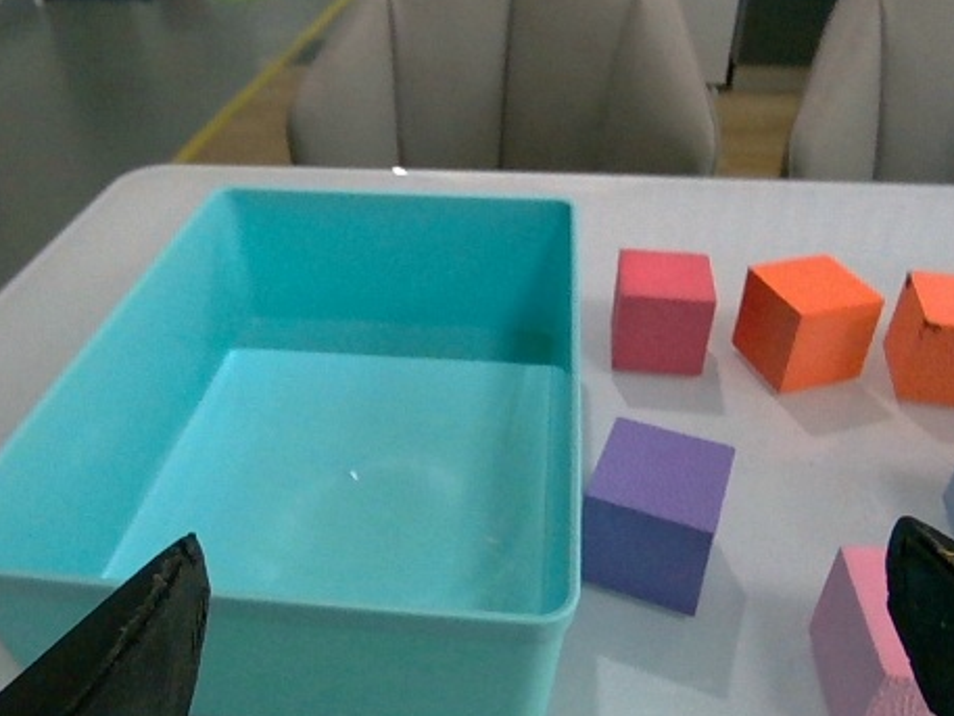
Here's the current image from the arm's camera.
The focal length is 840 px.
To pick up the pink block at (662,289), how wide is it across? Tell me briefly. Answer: Just about 5.9 cm.
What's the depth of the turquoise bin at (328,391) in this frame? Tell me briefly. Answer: Roughly 53.3 cm.
